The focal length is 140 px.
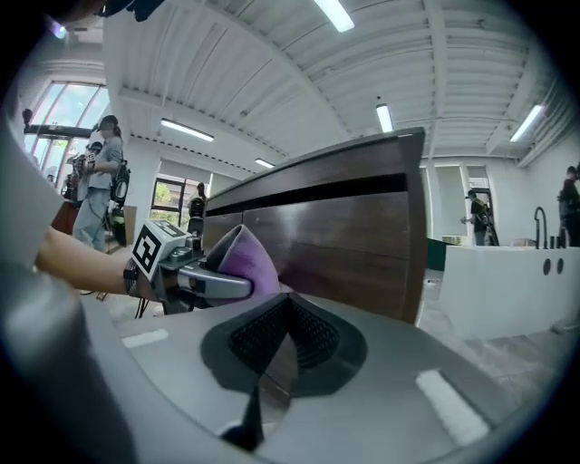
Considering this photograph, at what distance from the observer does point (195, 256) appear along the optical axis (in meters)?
0.201

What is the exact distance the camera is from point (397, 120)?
1877 millimetres

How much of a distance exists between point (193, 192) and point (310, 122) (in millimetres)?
4044

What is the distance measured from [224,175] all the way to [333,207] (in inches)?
211.99

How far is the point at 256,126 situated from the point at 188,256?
3.427 metres

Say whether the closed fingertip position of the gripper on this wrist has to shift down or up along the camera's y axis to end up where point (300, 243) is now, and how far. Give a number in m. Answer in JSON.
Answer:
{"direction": "up", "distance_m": 0.024}

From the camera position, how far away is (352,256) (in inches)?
7.02

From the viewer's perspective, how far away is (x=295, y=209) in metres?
0.251

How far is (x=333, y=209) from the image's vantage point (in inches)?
7.94

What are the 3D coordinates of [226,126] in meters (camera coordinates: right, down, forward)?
(-1.404, -2.228, 2.490)

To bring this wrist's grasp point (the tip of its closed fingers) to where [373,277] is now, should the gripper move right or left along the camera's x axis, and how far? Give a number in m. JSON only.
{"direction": "right", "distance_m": 0.116}

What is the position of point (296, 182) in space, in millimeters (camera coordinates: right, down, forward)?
(14, -82, 248)

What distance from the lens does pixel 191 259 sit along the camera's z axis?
18.8cm

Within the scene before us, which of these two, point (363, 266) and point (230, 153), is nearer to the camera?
point (363, 266)

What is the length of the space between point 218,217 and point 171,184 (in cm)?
464.9

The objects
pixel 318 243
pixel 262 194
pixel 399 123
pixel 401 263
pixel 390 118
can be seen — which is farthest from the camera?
pixel 399 123

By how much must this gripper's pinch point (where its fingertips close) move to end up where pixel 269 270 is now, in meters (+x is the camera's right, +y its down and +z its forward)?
(-0.023, 0.013, 0.094)

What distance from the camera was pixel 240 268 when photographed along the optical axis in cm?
17.9

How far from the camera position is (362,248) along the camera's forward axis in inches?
6.69

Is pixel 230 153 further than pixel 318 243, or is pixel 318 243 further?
pixel 230 153

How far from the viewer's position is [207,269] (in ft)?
0.584

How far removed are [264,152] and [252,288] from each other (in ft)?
12.713

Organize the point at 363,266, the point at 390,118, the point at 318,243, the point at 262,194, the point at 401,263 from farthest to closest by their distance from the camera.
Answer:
the point at 390,118 → the point at 262,194 → the point at 318,243 → the point at 363,266 → the point at 401,263

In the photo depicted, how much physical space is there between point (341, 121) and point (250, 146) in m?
2.177

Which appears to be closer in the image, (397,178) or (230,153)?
(397,178)

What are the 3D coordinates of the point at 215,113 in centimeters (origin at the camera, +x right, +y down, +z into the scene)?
(-152.8, -233.1, 214.4)

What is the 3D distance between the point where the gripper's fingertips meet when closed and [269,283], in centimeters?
9.6
